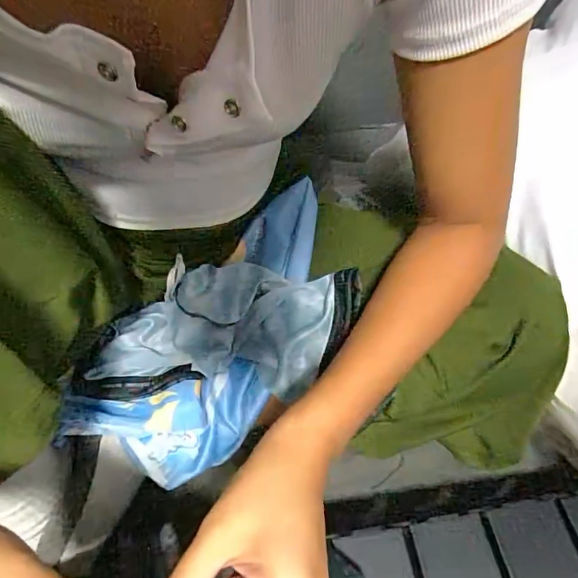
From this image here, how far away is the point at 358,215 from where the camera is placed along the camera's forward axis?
56.7cm

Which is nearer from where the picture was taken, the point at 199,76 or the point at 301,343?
the point at 199,76

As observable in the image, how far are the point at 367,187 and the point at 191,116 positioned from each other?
365mm

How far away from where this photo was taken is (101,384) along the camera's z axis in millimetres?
404

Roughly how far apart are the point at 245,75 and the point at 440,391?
0.262 meters

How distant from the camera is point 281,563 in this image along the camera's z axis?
196 millimetres

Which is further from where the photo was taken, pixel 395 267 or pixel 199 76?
pixel 395 267

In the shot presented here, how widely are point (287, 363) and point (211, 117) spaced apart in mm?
208

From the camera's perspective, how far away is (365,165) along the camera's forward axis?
55.5 centimetres

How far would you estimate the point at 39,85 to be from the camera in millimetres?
220

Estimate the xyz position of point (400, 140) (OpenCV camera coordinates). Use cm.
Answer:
(13.2, -17.4, 51.8)

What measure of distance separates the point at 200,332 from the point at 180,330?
0.022 meters

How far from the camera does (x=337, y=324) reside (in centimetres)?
35.7

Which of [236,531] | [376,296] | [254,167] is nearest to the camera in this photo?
[236,531]

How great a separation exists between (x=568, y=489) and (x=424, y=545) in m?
0.118

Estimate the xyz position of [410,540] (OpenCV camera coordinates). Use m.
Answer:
(0.088, 0.181, 0.317)

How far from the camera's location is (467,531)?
1.053 ft

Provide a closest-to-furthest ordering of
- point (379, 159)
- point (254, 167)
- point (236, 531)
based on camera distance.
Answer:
1. point (236, 531)
2. point (254, 167)
3. point (379, 159)

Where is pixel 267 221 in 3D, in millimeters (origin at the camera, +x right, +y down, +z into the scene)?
(-21, -67, 433)

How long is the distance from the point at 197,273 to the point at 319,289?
0.358 feet

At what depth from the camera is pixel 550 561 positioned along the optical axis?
1.009 feet

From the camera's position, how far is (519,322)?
0.333 m
